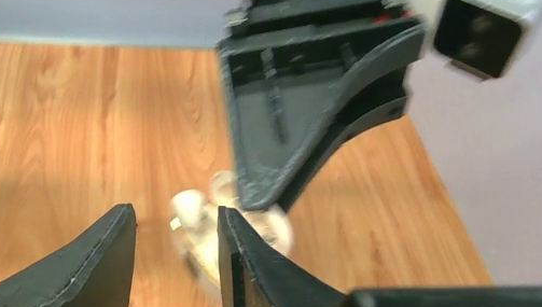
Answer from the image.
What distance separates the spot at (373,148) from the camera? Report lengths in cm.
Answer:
Roughly 68.7cm.
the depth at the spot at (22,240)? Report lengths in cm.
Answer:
Roughly 45.6cm.
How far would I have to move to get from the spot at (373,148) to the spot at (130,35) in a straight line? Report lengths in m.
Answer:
I'd say 0.440m.
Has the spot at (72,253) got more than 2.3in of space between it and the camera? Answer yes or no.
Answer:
yes
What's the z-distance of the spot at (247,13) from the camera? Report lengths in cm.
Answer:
Approximately 23.9cm.
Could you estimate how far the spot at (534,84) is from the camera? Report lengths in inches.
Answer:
The depth is 21.4in.
